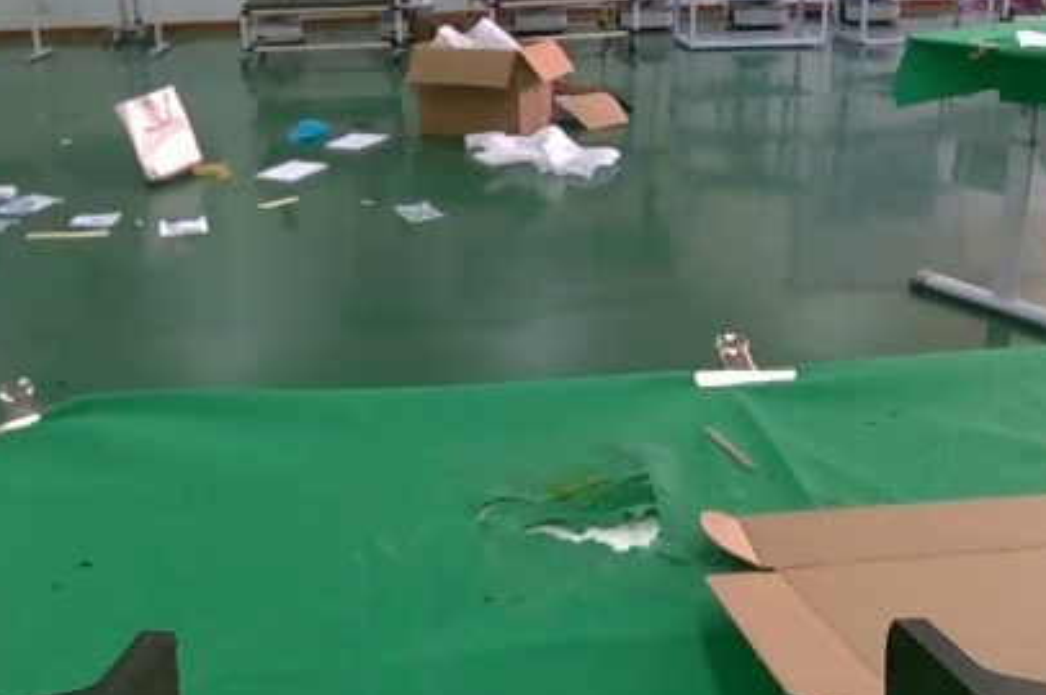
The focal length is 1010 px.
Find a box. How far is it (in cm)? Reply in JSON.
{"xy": [472, 88], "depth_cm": 450.8}
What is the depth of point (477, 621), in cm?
50.4
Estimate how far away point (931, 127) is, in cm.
461.2
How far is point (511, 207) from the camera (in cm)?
366.1
